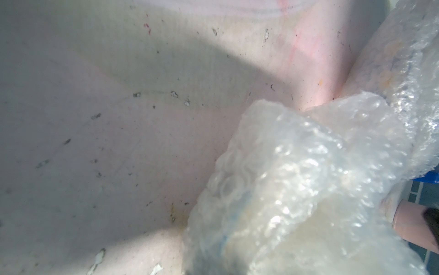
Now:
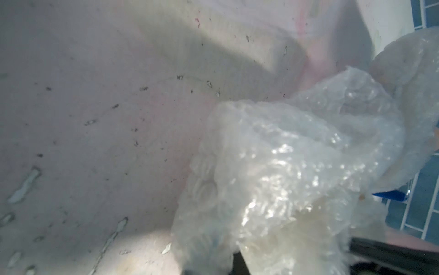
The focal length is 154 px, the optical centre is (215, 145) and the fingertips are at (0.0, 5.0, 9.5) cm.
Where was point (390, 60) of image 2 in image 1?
[404, 19]
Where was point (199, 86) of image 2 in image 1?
[162, 99]
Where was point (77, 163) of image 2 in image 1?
[37, 206]
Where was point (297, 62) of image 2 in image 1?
[284, 44]
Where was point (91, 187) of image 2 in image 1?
[58, 227]
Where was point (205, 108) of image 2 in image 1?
[173, 121]
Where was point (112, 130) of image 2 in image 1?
[69, 166]
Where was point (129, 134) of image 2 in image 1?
[89, 167]
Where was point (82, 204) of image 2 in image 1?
[52, 245]
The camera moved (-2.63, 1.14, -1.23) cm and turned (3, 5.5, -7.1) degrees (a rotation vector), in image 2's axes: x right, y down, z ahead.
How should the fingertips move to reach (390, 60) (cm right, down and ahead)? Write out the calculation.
Same point in image 1: (404, 19)
Lens distortion: small, but non-square pixels can throw off triangulation
Estimated depth ≈ 14.5 cm
Right of the camera ≈ 16.5 cm
Down from the camera ≈ -7.5 cm
From the fingertips = (right, down, depth) - fingertips = (16.5, -7.5, 14.5) - (0.0, 5.0, 9.5) = (16.5, -12.5, 5.0) cm
Between the fingers? no
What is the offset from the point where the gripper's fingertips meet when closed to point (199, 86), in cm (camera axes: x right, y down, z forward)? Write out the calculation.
Same point in image 1: (162, 99)
Lens distortion: small
With the camera's turn undone = (162, 99) rotated by (-3, -5.5, 7.1) degrees = (152, 99)
Shift in x = 152 - 199 = -47 px
Pixels from centre = 152 - 215 = -63 px
Depth = (focal length · move right - pixels from centre · move ahead) / shift = (154 · (-2.63) - (-63) · (-1.23)) / (-47) = (-405.02 - 77.49) / (-47) = -482.51 / (-47) = 10.3 cm
Right of the camera ≈ -1.1 cm
Down from the camera ≈ -3.7 cm
From the fingertips = (right, down, depth) - fingertips = (-1.1, -3.7, 10.3) - (0.0, 5.0, 9.5) = (-1.1, -8.7, 0.8) cm
Between the fingers? no
